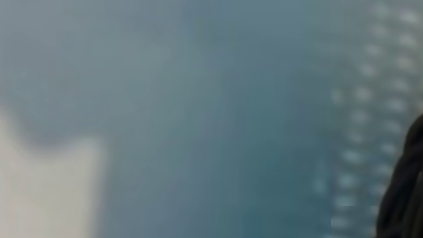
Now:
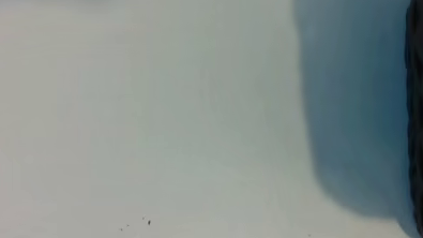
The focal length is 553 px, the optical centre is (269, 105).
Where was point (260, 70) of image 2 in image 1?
[140, 171]
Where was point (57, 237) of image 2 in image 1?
out of view
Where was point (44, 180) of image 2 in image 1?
out of view
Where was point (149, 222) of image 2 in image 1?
out of view
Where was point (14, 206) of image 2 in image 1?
out of view
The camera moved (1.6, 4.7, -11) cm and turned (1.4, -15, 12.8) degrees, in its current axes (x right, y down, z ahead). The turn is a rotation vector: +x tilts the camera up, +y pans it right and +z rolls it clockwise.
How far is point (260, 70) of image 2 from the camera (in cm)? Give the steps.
In image 1: (140, 171)
Lens distortion: small
Corrected for the turn = (140, 171) rotated by (-1.4, 15, -12.8) degrees = (305, 194)
Shift in y = 194 - 70 = 124 px
Pixels from centre = 194 - 105 = 89 px
Depth = (focal length · move down - pixels from centre · move ahead) / shift = (553 · 4.7 - 89 · (-11)) / 124 = (2599.1 - (-979)) / 124 = 3578.1 / 124 = 28.9 cm
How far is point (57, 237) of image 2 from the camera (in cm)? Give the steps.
In image 1: out of view, so can't triangulate
Estimated depth ≈ 27.7 cm
